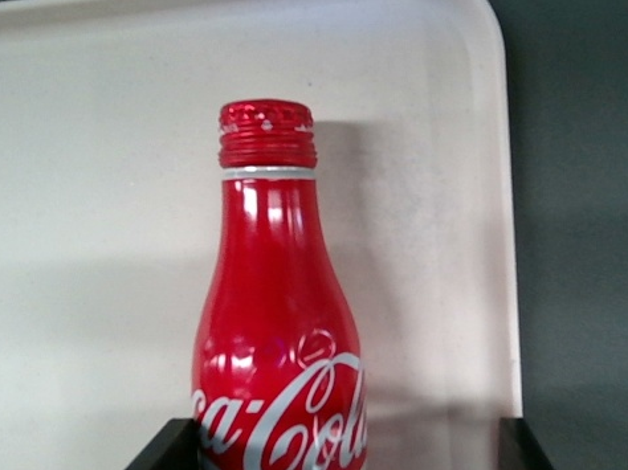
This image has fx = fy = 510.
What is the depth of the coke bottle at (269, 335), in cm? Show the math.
True size ≈ 4.5 cm
Opposite edges: (197, 340), (357, 331)
Size in pixels = √((357 − 197)² + (340 − 331)²) = 160 px
Depth = focal length × true size / size in pixels = 510 × 4.5 / 160 = 14.3 cm
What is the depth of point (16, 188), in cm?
19.6
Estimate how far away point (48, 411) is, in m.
0.202
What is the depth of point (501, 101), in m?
0.172
